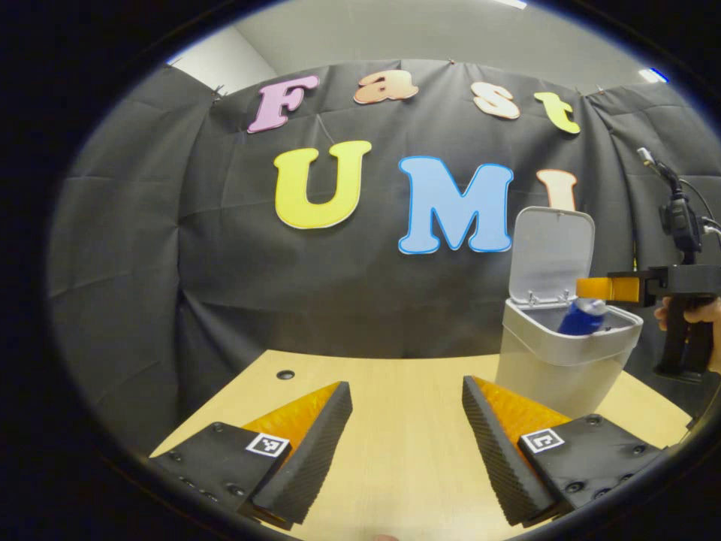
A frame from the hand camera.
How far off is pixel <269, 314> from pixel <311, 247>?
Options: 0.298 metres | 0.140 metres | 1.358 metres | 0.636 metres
0.298 metres
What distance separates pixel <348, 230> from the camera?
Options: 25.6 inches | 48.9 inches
25.6 inches
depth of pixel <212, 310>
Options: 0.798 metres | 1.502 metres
0.798 metres
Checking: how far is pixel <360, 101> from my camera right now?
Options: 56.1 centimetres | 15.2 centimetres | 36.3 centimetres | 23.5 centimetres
56.1 centimetres
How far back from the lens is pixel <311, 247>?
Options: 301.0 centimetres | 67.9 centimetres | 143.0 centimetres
67.9 centimetres
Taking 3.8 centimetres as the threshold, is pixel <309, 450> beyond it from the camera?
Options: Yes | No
Yes
